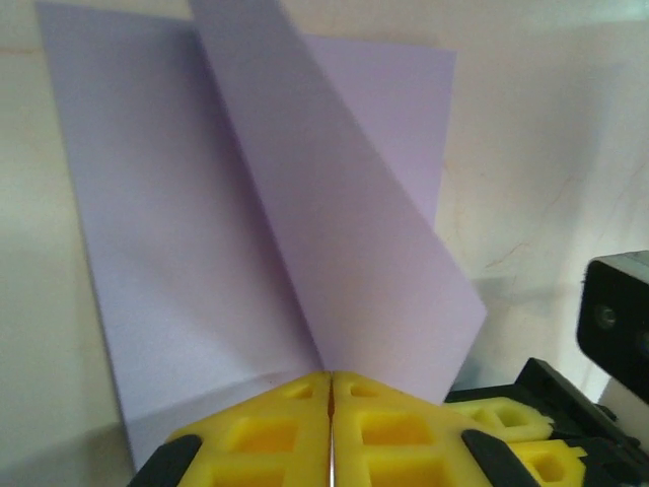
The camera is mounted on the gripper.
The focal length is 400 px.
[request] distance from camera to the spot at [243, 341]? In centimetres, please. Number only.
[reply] 9.4
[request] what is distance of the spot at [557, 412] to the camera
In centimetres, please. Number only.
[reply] 15.5
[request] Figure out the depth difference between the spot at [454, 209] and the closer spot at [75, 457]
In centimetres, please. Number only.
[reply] 6.6
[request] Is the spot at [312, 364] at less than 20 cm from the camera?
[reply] Yes.
